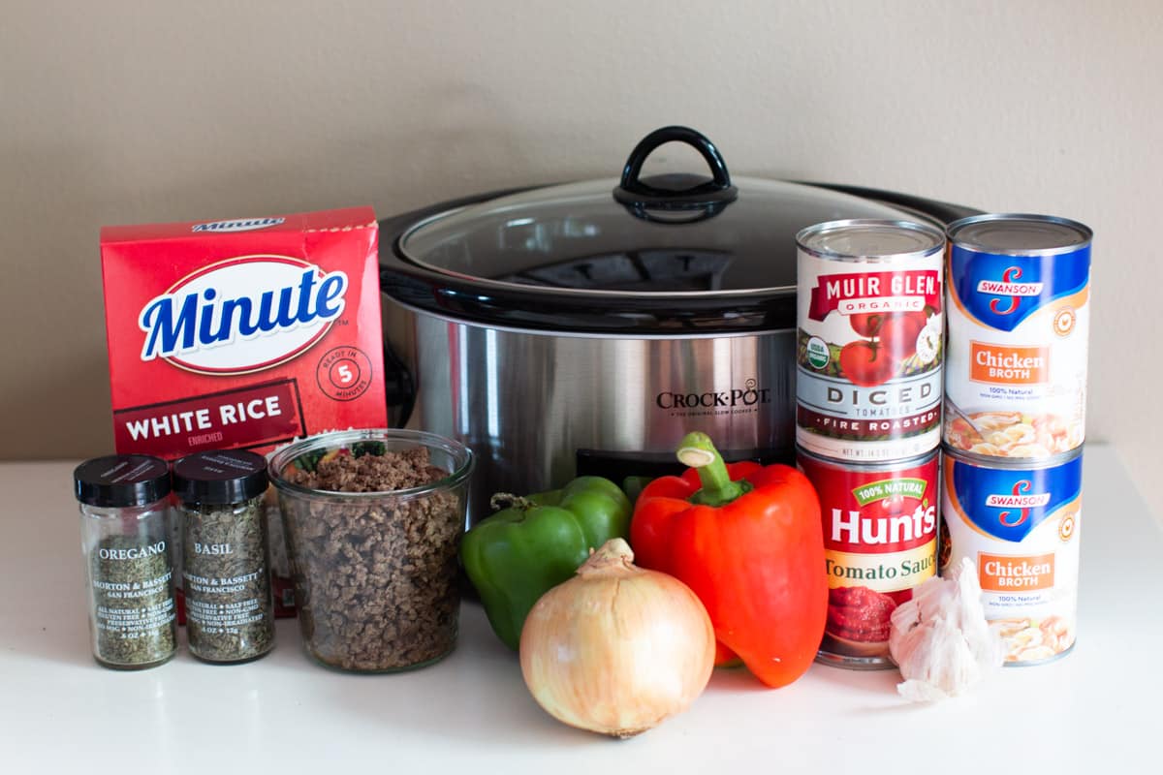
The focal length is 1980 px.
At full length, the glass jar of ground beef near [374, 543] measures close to 5 in.
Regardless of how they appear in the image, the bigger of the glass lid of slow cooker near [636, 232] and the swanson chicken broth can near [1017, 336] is the glass lid of slow cooker.
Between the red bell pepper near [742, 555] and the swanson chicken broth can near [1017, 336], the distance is 7 in.
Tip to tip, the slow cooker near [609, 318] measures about 13 in.
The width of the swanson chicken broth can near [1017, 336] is 3 in.
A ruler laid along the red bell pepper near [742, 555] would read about 5 in.
